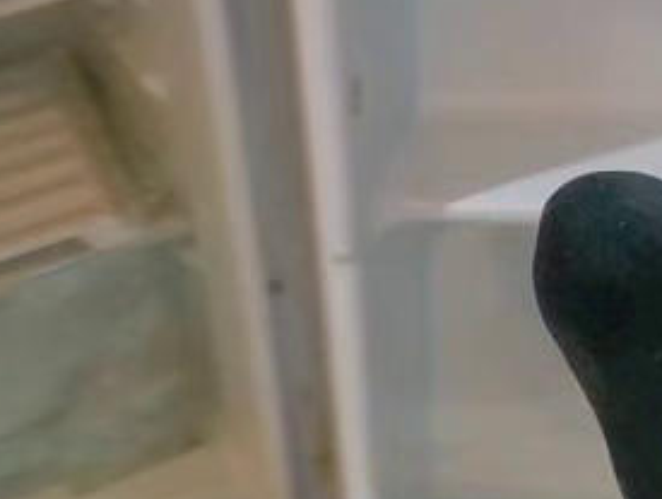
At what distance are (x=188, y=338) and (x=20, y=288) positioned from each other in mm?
150

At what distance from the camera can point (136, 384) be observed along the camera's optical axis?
71.7cm

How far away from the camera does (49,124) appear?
27.89 inches

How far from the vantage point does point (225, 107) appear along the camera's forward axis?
49.4 cm

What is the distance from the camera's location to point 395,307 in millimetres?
432

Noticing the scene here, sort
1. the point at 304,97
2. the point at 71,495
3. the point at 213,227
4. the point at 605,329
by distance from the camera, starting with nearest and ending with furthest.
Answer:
the point at 605,329 → the point at 304,97 → the point at 213,227 → the point at 71,495

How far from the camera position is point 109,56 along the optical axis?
67.5 cm

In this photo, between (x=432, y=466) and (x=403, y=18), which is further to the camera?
(x=432, y=466)

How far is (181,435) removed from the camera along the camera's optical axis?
76.8cm

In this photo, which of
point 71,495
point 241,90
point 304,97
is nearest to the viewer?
point 304,97

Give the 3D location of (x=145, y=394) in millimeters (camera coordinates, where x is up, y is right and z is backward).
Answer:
(-107, -138, -728)

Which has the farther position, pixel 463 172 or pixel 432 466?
pixel 432 466

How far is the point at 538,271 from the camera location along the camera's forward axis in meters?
0.108

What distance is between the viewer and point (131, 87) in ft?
2.130

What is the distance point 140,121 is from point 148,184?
0.144 ft

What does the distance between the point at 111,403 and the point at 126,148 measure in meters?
0.188

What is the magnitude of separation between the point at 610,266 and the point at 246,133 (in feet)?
1.336

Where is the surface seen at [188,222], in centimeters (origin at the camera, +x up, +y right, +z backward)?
(1.7, -9.3, -63.6)

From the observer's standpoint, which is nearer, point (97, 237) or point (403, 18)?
point (403, 18)

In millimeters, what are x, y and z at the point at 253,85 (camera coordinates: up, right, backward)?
(80, -38, -474)

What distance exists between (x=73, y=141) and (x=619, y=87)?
1.328ft

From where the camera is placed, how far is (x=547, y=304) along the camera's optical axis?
0.348 ft

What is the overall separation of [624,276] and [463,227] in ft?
1.037
